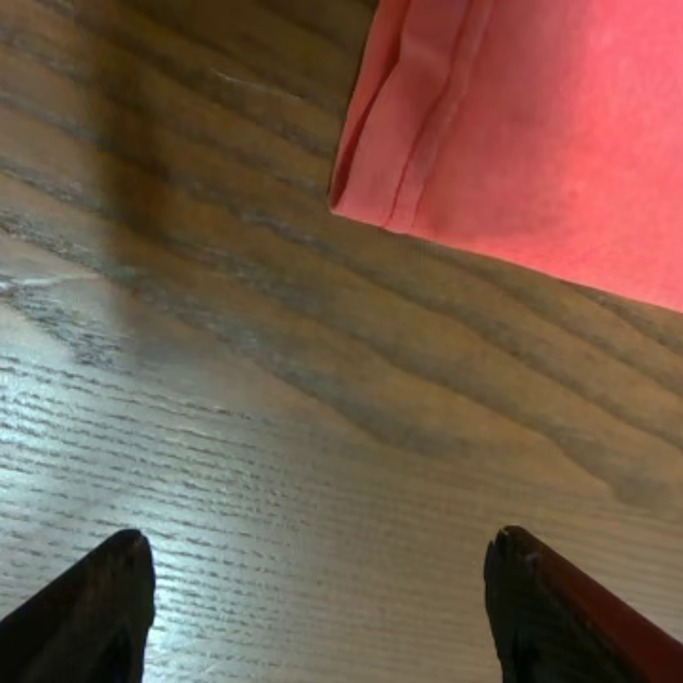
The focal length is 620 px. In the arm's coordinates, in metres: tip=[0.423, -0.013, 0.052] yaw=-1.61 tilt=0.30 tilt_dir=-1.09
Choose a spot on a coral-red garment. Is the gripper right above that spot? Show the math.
Coral-red garment: pixel (661, 148)
Spot straight below the gripper: (253, 404)
Gap right in the picture: about 0.105 m
Gap up in the picture: about 0.061 m
Picture right, in the arm's axes = (cos(yaw), sin(yaw)) = (cos(-1.61), sin(-1.61)) = (-0.039, -0.999)
Picture up, in the arm's axes = (-sin(yaw), cos(yaw)) = (0.999, -0.039)
Move = gap right * picture right + gap up * picture up = 0.105 * (-0.039, -0.999) + 0.061 * (0.999, -0.039) = (0.057, -0.107) m
New position = tip + move = (0.423, -0.013) + (0.057, -0.107) = (0.480, -0.120) m
Length of the move = sqrt(0.057^2 + (-0.107)^2) = 0.121 m
Lined up (within 0.02 m)? 0.121 >= 0.02, so no
